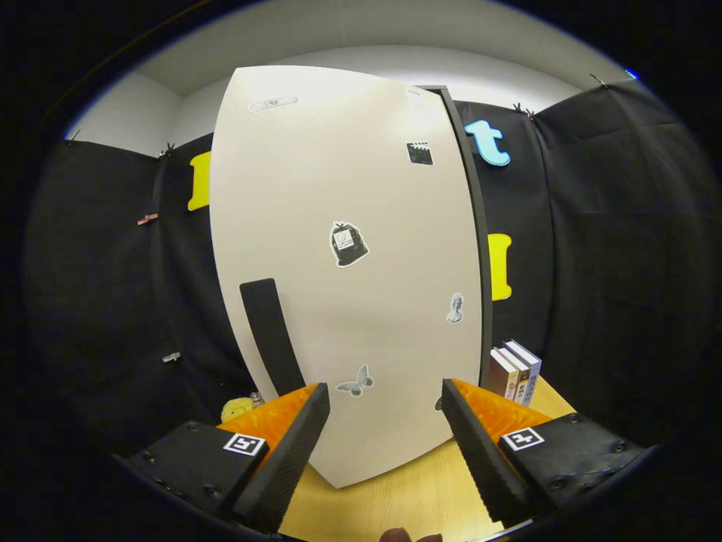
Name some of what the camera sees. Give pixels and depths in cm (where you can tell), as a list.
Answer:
- cabinet (474, 248): 31.0 cm
- black bag sticker (350, 243)
- desk (407, 500)
- small pale figure sticker (454, 308): 30.9 cm
- small yellow toy (235, 409): 55.0 cm
- small clapperboard sticker (420, 153): 28.2 cm

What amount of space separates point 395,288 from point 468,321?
0.424 feet

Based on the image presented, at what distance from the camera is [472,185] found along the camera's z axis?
0.990 feet

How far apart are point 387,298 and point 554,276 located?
937 millimetres

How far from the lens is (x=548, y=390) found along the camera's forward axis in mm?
505

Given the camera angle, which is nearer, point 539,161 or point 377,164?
point 377,164

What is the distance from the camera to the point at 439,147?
288 millimetres

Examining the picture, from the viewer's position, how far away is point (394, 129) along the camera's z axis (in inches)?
10.64

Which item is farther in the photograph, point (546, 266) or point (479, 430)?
point (546, 266)

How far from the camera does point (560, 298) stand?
77.3 centimetres

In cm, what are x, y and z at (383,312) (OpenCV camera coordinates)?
(2.6, 5.5, 28.1)

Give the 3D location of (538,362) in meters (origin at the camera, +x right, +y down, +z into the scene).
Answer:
(0.387, 0.229, 0.402)

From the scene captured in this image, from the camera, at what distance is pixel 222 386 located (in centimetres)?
80.5

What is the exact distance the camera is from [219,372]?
0.796m

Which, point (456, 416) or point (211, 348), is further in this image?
point (211, 348)

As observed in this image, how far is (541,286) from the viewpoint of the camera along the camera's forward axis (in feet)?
2.661

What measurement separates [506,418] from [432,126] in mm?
380

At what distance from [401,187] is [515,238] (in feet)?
2.449
